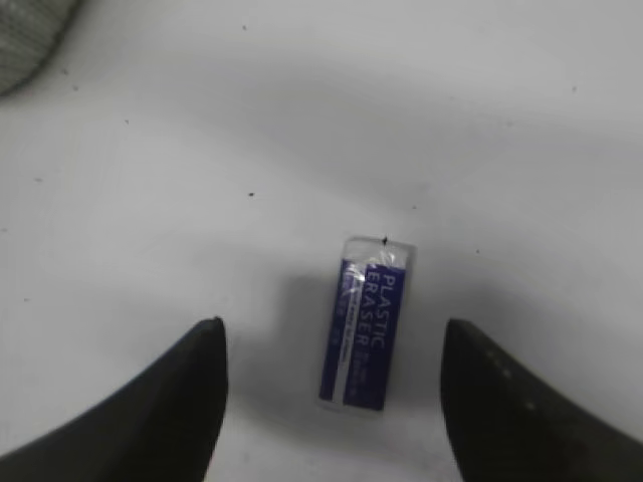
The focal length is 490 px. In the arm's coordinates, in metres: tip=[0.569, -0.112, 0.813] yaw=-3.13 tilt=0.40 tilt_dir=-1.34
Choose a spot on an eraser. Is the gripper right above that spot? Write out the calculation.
Eraser: at (374, 263)
Spot straight below the gripper: (340, 340)
Error right in the image ≈ 0.010 m
Error up in the image ≈ 0.024 m
Image right, in the arm's axes = (cos(yaw), sin(yaw)) = (cos(-3.13), sin(-3.13)) = (-1.000, -0.012)
Image up, in the arm's axes = (-sin(yaw), cos(yaw)) = (0.012, -1.000)
Move = error right * image right + error up * image up = 0.010 * (-1.000, -0.012) + 0.024 * (0.012, -1.000) = (-0.010, -0.024) m
Target = tip + move = (0.569, -0.112) + (-0.010, -0.024) = (0.559, -0.136) m
Distance to move = sqrt((-0.010)^2 + (-0.024)^2) = 0.026 m
Lined up (within 0.02 m)? 0.026 >= 0.02, so no
